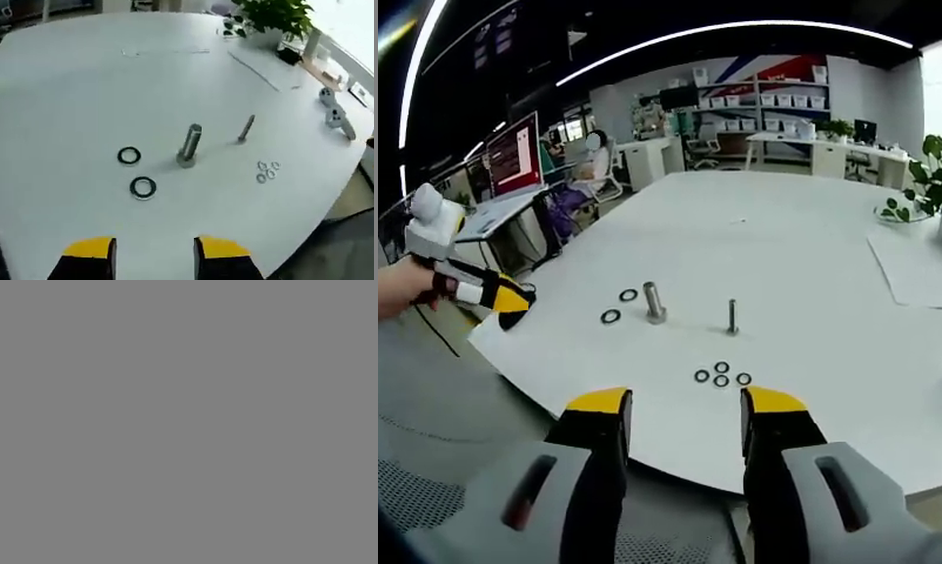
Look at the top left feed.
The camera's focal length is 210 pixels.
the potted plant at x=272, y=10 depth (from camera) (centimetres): 76
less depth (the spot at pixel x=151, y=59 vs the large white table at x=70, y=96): large white table at x=70, y=96
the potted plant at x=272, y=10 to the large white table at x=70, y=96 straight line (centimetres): 90
